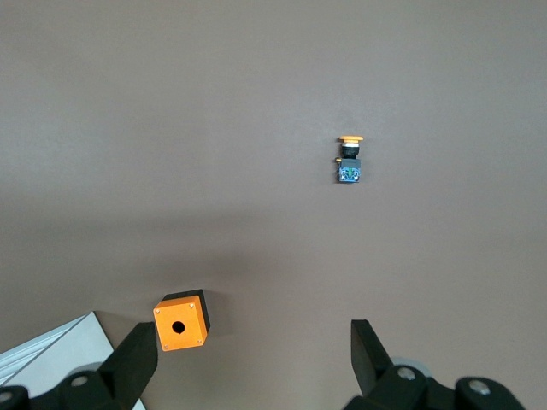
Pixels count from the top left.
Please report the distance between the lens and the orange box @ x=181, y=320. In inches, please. Somewhere near 21.6 in.
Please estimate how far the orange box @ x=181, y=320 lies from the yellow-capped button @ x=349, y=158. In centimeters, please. It's about 38.9 cm.
